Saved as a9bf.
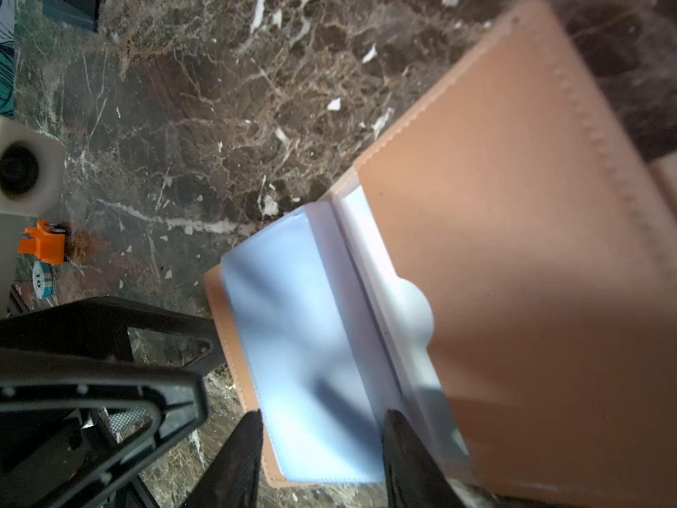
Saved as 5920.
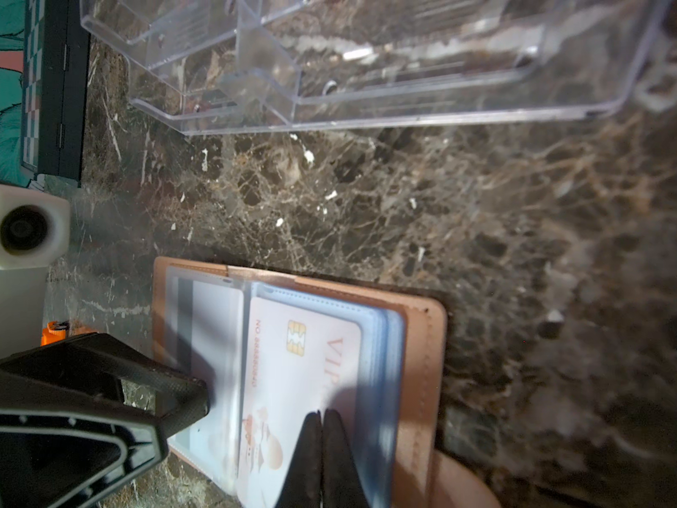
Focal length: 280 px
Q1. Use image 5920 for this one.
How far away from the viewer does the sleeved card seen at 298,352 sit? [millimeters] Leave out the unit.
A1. 104

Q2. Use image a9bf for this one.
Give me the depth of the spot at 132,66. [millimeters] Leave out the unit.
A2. 195

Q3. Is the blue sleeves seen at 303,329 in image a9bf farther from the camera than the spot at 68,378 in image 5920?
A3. No.

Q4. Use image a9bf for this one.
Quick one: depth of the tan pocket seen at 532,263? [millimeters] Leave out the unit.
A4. 76

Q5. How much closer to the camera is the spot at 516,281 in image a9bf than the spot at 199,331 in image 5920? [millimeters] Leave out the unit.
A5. 63

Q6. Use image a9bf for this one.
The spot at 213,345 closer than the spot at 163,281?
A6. Yes.

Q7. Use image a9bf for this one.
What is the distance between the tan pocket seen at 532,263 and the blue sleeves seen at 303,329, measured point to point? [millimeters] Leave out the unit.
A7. 75

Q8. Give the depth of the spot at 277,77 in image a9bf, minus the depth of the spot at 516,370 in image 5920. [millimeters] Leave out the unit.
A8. 58

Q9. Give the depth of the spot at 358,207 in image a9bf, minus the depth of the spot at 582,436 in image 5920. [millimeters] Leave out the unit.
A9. 39

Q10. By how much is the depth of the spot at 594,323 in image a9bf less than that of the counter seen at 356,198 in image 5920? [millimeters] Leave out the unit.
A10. 33

